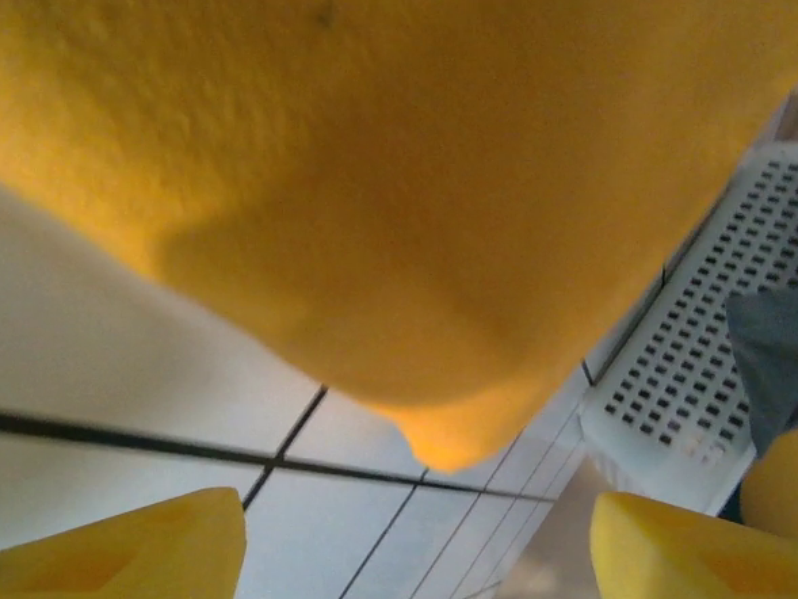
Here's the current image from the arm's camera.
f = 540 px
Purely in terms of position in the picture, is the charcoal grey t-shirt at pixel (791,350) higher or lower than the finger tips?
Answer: Higher.
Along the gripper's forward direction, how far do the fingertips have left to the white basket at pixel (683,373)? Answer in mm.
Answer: Approx. 240 millimeters.
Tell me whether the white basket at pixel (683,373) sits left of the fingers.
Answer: No.
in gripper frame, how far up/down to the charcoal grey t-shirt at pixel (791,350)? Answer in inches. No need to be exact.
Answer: Down: 3 inches.
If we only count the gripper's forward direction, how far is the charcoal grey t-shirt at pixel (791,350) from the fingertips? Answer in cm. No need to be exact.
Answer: Approx. 19 centimeters.
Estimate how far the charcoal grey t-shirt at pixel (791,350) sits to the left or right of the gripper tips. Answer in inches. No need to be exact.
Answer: Right: 8 inches.
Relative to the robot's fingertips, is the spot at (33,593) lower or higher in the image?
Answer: Lower.
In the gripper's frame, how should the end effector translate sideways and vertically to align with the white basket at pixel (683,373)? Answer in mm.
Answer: Right: 183 millimeters, down: 121 millimeters.
